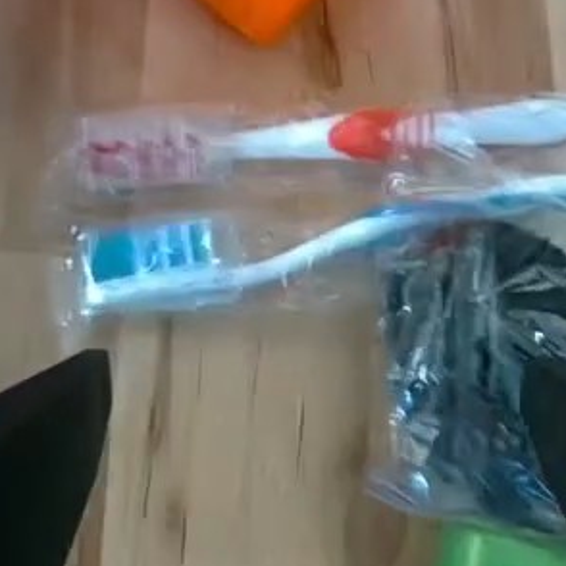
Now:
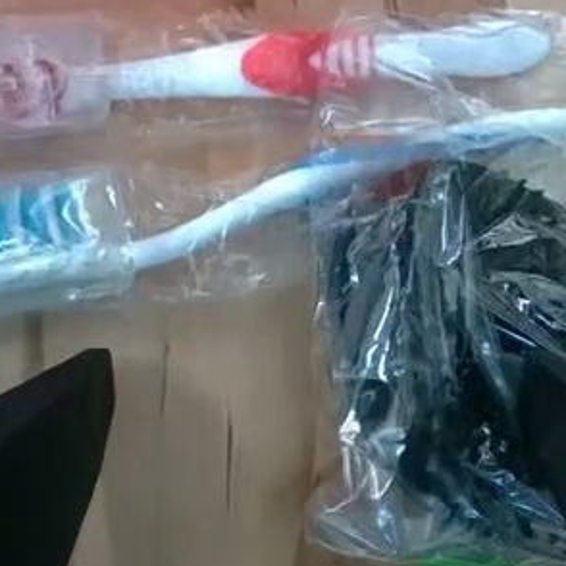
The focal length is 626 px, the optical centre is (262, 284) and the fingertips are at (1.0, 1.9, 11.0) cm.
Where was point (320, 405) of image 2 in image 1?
[376, 397]
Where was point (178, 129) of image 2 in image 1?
[279, 183]
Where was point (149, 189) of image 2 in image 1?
[256, 228]
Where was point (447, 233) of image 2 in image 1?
[479, 278]
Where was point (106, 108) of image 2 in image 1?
[230, 167]
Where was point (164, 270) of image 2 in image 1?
[264, 288]
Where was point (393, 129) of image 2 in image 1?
[446, 189]
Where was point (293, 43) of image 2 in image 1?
[370, 119]
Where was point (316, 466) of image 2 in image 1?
[369, 443]
